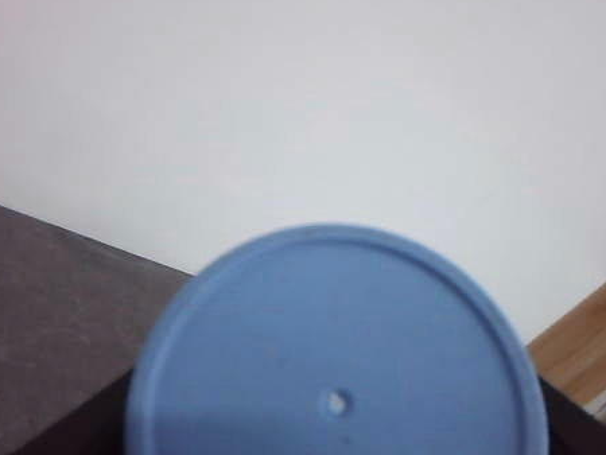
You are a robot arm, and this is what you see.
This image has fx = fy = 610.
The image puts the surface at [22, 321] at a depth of 45 cm.
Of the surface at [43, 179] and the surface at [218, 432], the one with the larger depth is the surface at [43, 179].
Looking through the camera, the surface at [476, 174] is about 76 cm away.
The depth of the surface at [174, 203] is 60 cm.
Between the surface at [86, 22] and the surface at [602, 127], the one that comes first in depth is the surface at [86, 22].
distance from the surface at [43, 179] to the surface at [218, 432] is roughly 51 cm
